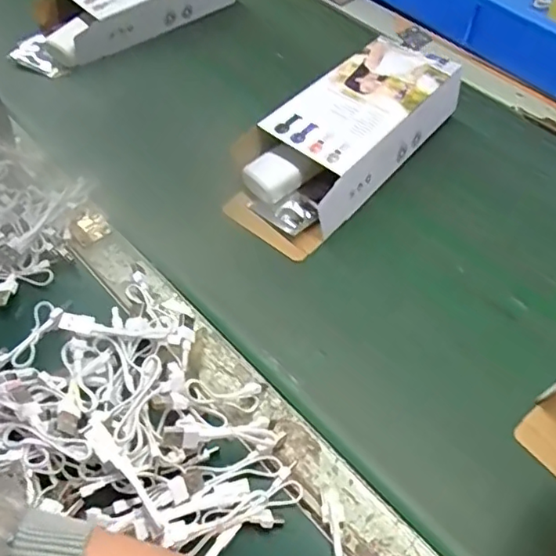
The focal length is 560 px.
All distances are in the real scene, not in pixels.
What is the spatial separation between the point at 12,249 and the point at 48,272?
0.032 metres

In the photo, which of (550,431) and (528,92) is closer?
(550,431)

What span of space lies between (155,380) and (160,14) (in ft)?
1.521

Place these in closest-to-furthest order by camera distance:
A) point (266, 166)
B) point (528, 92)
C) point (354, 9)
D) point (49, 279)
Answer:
point (49, 279), point (266, 166), point (528, 92), point (354, 9)

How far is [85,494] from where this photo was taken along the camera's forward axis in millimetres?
327

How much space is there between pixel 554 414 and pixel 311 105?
0.326m

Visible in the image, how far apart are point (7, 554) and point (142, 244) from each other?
0.297 metres

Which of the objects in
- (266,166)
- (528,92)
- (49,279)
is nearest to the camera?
(49,279)

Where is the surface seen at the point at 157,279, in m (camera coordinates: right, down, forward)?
(-0.098, 0.001, 0.455)

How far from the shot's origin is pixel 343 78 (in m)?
0.533

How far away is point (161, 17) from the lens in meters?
0.648

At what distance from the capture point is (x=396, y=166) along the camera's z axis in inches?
20.61

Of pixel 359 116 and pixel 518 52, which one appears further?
pixel 518 52

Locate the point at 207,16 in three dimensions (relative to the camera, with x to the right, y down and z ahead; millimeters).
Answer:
(-89, -329, 700)

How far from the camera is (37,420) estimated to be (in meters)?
0.348

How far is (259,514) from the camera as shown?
1.102 ft

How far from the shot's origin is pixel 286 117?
0.503 metres

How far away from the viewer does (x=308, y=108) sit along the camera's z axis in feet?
1.668

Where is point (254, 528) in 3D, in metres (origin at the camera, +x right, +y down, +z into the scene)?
(-0.014, 0.154, 0.341)

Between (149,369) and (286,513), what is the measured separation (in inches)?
5.02

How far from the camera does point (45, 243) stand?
1.467 feet

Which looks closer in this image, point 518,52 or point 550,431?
point 550,431

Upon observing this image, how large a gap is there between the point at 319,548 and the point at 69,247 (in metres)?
0.298
